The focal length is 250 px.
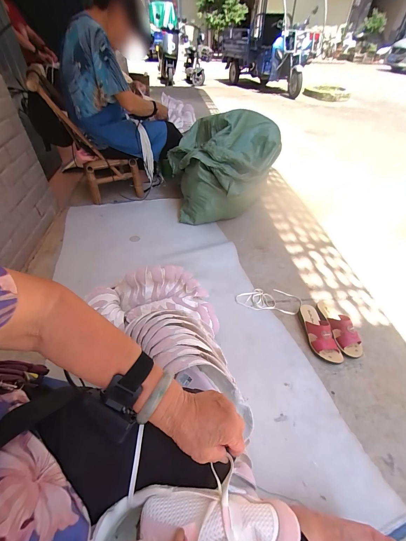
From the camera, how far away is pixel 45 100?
1.061m

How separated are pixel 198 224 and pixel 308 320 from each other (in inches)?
28.10

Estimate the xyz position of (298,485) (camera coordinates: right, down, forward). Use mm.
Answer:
(230, 517, 591)

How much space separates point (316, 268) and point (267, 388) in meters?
0.638

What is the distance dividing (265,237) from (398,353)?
71.0 centimetres

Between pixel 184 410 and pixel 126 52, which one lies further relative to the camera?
pixel 126 52

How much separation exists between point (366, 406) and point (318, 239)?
79.5cm

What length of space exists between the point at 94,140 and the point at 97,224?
402 millimetres

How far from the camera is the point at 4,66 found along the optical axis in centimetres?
120.2

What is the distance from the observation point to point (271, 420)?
2.247 ft

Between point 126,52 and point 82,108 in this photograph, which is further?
point 126,52

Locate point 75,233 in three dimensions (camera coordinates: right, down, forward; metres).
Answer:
(-0.656, -0.189, 1.274)

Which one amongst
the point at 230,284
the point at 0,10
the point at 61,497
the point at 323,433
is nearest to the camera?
the point at 61,497

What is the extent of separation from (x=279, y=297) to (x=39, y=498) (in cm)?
89.7

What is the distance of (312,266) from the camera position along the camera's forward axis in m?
1.155

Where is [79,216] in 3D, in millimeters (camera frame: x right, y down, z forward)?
(-675, -299, 1352)

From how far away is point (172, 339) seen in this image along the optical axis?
0.552 metres

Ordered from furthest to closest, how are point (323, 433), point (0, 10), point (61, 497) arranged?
point (0, 10), point (323, 433), point (61, 497)

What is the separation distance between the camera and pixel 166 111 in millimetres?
1307

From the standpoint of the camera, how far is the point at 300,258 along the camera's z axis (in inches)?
46.60

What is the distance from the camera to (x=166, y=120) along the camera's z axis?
4.370 feet

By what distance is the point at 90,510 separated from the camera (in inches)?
11.42

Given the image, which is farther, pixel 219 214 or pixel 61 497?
pixel 219 214
